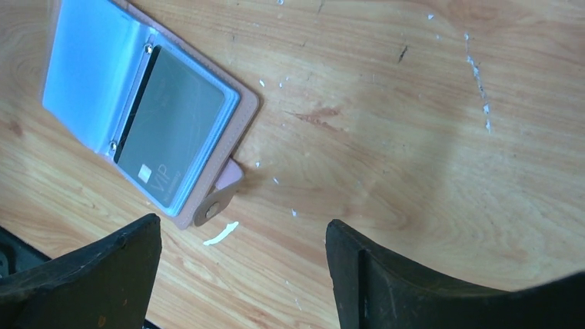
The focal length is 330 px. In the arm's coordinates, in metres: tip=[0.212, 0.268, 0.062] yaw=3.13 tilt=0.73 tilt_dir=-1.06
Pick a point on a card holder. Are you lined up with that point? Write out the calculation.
Card holder: pixel (142, 98)
Spot straight below the gripper: (280, 193)
Gap right in the picture ≈ -0.086 m
Gap up in the picture ≈ 0.054 m
Picture right, in the arm's axes = (cos(yaw), sin(yaw)) = (cos(3.13), sin(3.13)) = (-1.000, 0.012)
Picture up, in the arm's axes = (-sin(yaw), cos(yaw)) = (-0.012, -1.000)
Move = gap right × picture right + gap up × picture up = -0.086 × (-1.000, 0.012) + 0.054 × (-0.012, -1.000) = (0.085, -0.055) m
New position = tip + move = (0.212, 0.268) + (0.085, -0.055) = (0.297, 0.213) m
Length of the move = √(0.085² + (-0.055)²) = 0.101 m
Lined up (within 0.02 m)? 0.101 ≥ 0.02, so no
